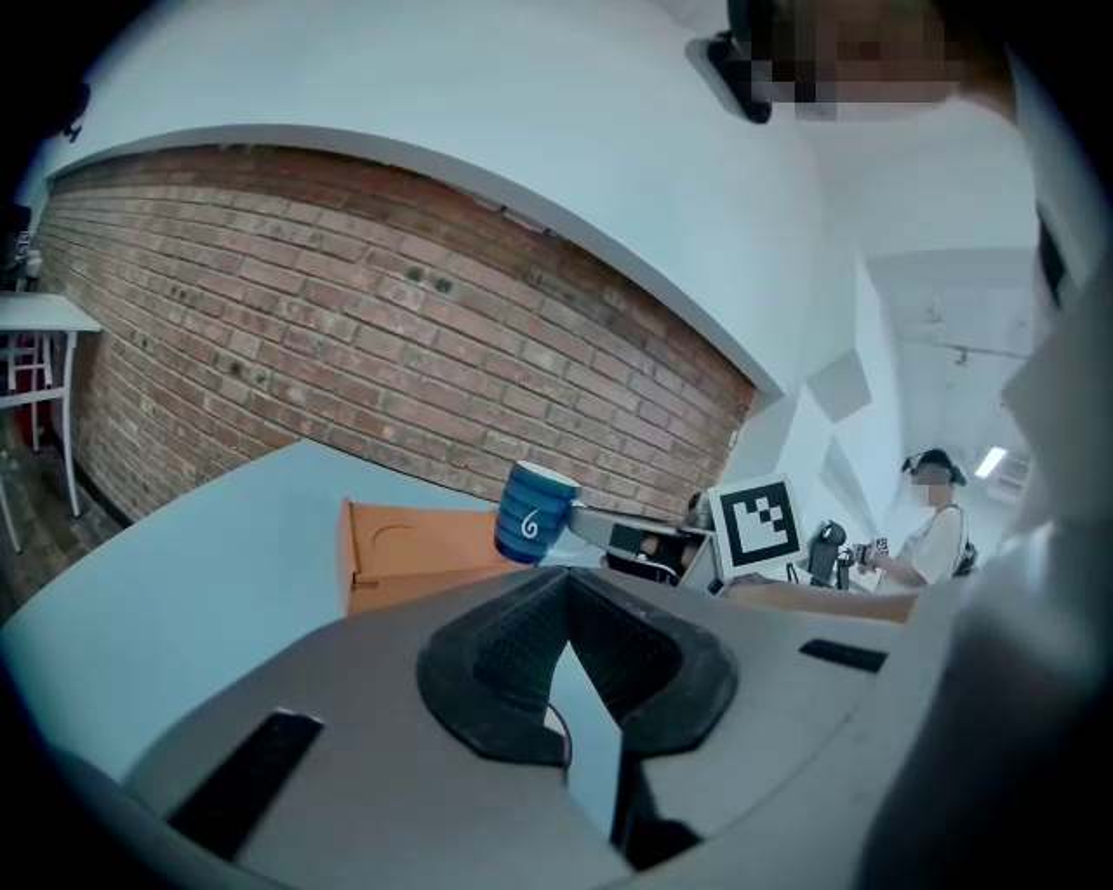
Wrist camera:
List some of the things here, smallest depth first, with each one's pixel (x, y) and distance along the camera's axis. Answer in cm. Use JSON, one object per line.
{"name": "orange cardboard box", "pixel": [388, 557], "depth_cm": 22.5}
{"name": "blue cup", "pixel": [533, 513], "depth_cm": 23.6}

